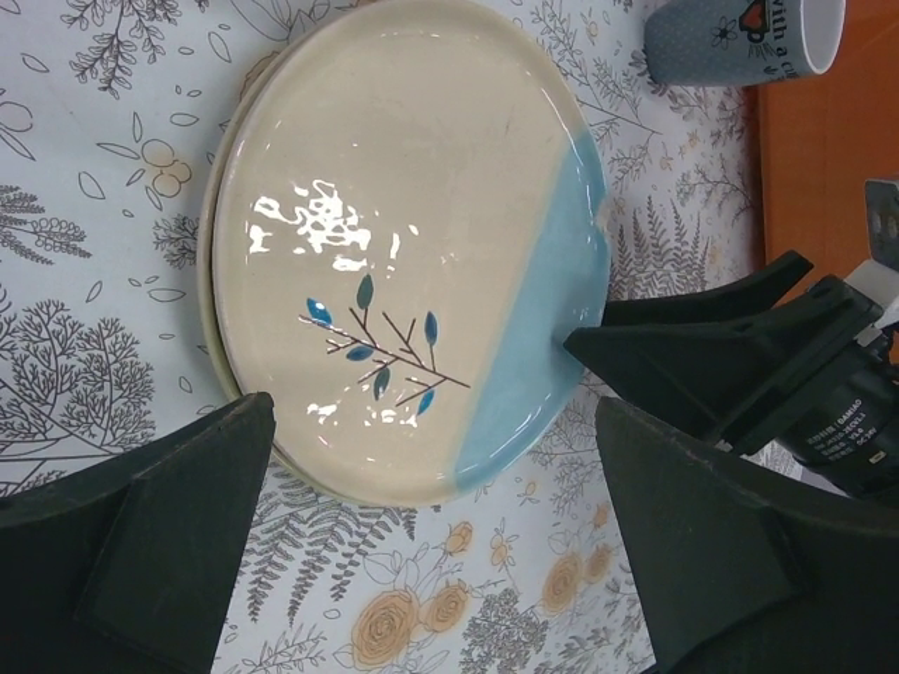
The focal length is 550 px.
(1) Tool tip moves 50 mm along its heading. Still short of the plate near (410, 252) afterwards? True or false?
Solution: true
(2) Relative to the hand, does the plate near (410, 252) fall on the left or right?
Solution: Relative to the end effector, the plate near (410, 252) falls on the left.
